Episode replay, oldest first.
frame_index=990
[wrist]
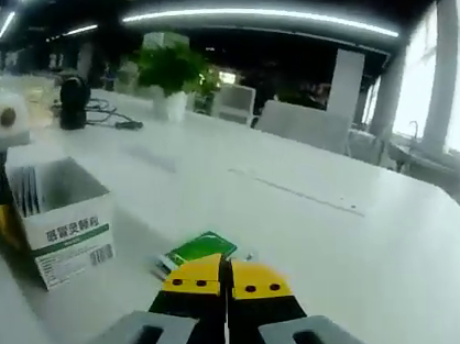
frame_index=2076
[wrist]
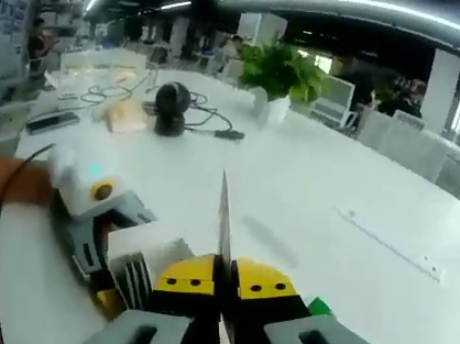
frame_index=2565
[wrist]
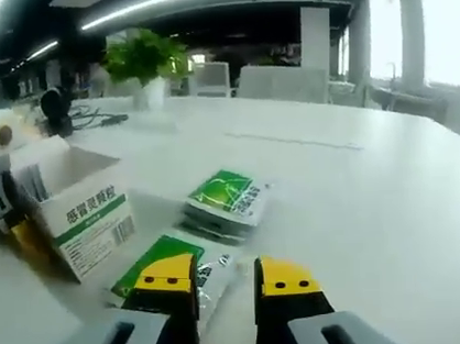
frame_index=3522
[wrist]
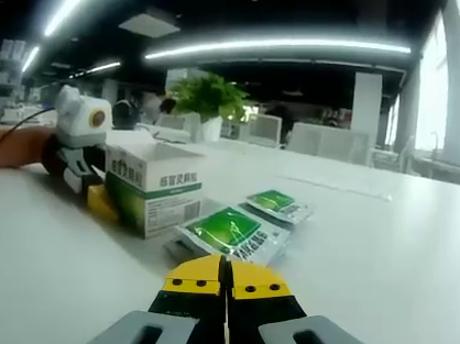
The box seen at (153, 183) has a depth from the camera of 19 centimeters.
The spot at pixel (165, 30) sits 347 centimeters from the camera.
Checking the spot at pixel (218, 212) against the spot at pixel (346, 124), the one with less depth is the spot at pixel (218, 212).
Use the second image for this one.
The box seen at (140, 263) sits 19 centimeters from the camera.
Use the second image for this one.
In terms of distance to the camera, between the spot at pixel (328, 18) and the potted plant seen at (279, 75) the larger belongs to the spot at pixel (328, 18).
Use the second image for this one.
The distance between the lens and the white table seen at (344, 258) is 33 centimeters.
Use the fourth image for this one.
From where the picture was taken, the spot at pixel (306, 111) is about 444 centimeters away.
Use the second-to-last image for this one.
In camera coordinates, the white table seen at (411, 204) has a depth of 22 centimeters.
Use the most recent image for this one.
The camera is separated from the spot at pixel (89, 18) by 290 centimeters.
